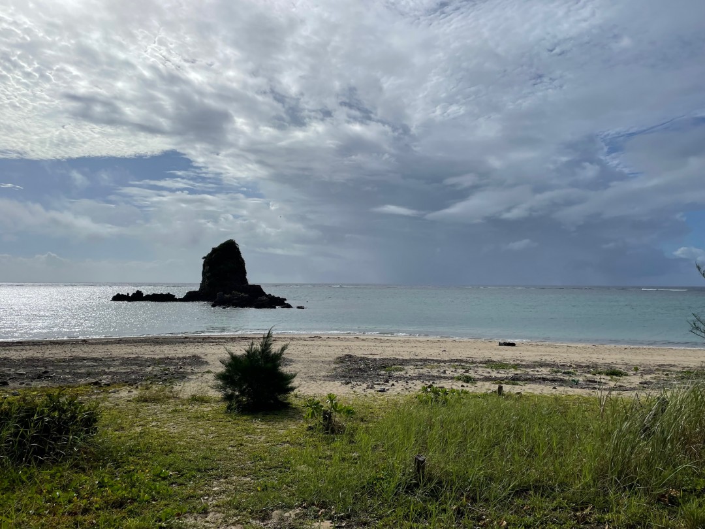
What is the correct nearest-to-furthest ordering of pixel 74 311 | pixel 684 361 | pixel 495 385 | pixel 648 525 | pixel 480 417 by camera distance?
1. pixel 648 525
2. pixel 480 417
3. pixel 495 385
4. pixel 684 361
5. pixel 74 311

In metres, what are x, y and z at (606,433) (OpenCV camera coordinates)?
(3.88, 2.59, 6.61)

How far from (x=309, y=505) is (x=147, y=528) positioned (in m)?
1.86

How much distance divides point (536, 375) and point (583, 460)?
475 inches

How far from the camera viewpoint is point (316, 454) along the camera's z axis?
6.91 m

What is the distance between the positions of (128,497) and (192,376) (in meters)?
10.9

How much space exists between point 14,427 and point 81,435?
36.4 inches

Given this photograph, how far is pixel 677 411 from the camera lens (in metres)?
6.40

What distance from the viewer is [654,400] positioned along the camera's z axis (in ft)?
23.4

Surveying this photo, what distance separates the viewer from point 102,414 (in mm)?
9055

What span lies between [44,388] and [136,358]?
884cm

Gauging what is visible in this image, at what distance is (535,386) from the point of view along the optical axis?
48.1 ft

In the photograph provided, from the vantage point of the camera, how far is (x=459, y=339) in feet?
115

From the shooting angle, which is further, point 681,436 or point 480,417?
point 480,417

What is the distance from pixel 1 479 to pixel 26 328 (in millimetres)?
43268

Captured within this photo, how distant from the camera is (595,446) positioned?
20.6 ft

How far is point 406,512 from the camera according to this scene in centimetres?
528

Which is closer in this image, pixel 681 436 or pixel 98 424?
pixel 681 436

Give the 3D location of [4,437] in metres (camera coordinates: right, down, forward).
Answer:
(-5.10, 2.53, 6.34)

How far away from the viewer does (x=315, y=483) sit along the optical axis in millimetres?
5824

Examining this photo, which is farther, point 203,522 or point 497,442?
point 497,442

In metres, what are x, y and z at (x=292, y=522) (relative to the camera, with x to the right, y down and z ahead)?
(-0.70, 3.00, 5.04)

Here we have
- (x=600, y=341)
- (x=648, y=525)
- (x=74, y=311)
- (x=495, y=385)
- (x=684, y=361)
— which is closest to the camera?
(x=648, y=525)
